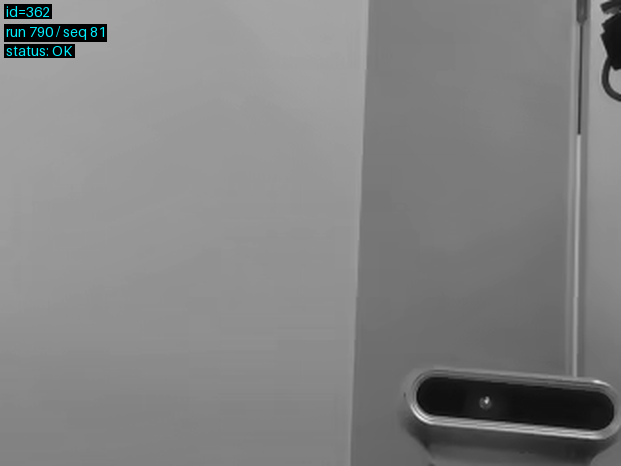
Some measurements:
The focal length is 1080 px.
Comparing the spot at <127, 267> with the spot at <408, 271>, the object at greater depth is the spot at <408, 271>.
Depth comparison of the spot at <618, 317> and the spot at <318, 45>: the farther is the spot at <618, 317>.
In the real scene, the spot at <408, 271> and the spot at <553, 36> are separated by one foot, point to point.
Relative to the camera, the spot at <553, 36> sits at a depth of five feet.
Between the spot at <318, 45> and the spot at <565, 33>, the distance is two feet.
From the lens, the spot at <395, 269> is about five feet away.
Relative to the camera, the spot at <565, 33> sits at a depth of five feet.
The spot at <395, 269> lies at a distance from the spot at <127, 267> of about two feet.
